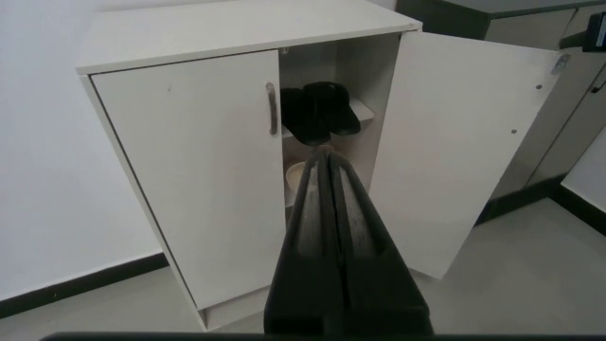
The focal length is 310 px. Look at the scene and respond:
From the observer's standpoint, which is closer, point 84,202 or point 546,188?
point 84,202

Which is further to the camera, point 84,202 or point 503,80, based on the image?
point 84,202

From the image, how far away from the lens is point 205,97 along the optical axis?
0.447m

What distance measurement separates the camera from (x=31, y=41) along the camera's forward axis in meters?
0.566

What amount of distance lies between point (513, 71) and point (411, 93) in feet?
0.525

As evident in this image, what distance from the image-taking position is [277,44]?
43.6 centimetres

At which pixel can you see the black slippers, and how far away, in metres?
(322, 108), 0.686 metres

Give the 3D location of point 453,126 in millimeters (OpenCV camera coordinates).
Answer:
(286, -88, 587)

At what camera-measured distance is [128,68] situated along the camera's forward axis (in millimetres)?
387

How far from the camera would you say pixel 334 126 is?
641 millimetres

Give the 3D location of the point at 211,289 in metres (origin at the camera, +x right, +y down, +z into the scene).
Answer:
(-0.218, 0.283, 0.756)

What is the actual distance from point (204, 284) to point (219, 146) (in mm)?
391

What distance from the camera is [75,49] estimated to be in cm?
59.2

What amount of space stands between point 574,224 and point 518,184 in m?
0.338

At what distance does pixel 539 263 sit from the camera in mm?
1102

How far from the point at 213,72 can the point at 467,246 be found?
1077mm

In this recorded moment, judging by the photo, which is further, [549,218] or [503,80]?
[549,218]

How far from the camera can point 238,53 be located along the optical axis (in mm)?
425
